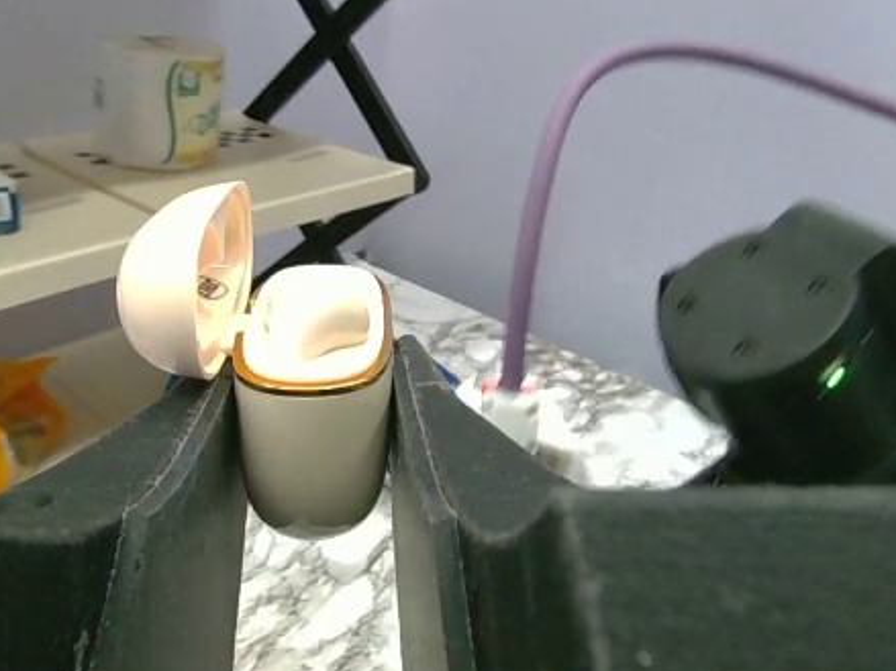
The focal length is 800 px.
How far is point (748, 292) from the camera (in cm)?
23.4
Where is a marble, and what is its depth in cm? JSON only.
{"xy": [317, 659], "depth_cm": 49.3}
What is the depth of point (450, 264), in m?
1.035
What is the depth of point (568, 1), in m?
0.842
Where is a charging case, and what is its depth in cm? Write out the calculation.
Location: (307, 343)
Edge pixels: (172, 200), (382, 483)
Size in the image = √((382 − 172)² + (483 − 200)²) = 352 px
Physical size ≈ 5.0 cm
Distance = focal length × physical size ÷ size in the image = 800 × 5.0 ÷ 352 = 11.4 cm
